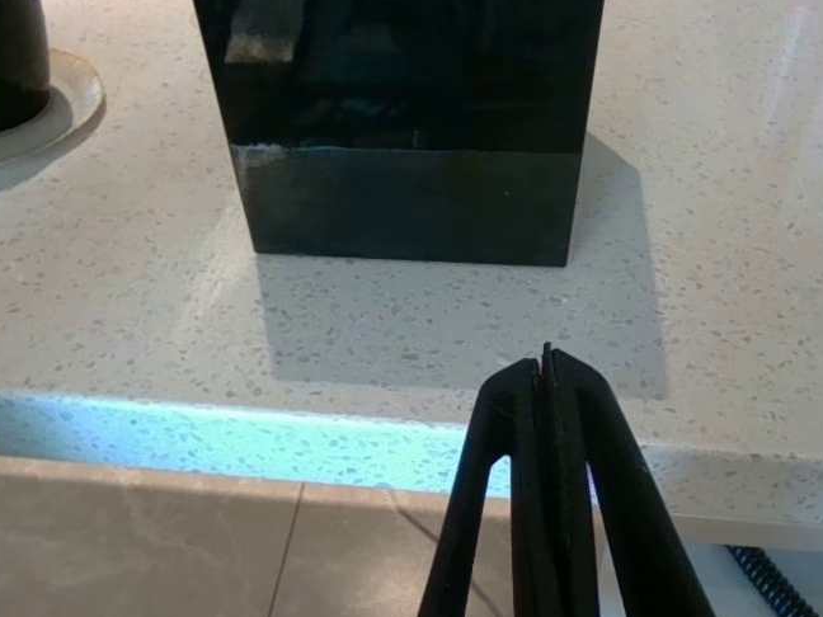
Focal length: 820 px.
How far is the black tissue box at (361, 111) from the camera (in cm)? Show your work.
True span ~ 12.8 cm
Edges: (219, 111), (588, 111)
Span in pixels = 588 - 219 = 369 px
Depth = focal length * true span / span in pixels = 820 * 12.8 / 369 = 28.4 cm
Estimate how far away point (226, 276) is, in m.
0.320
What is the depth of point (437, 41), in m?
0.259
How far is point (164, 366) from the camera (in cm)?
28.9
